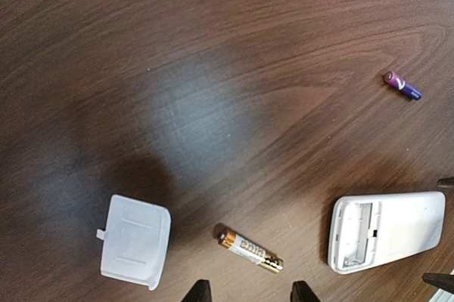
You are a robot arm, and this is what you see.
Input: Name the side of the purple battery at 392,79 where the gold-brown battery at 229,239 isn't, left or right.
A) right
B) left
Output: A
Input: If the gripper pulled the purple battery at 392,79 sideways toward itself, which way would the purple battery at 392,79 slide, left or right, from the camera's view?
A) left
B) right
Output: A
